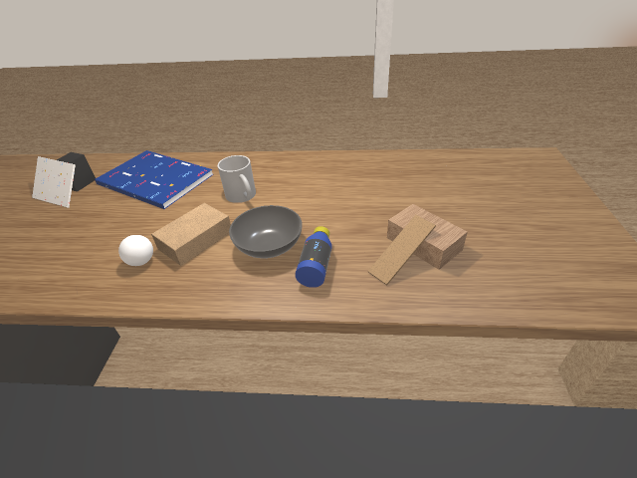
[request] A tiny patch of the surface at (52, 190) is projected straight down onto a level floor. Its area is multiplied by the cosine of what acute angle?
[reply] 52°
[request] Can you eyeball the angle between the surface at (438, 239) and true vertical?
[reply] 90°
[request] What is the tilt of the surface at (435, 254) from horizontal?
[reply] 90°
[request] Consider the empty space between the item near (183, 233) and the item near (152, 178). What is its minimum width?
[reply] 10.7 cm
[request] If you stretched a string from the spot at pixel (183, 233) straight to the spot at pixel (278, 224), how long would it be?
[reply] 17.8 cm
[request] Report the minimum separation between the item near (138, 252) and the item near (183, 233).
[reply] 0.9 cm
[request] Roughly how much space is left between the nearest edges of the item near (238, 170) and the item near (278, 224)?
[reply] 6.0 cm
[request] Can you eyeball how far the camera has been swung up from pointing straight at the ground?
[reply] 49°
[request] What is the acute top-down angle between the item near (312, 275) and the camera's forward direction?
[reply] 13°
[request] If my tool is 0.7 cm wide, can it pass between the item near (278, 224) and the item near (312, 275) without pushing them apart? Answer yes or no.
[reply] yes
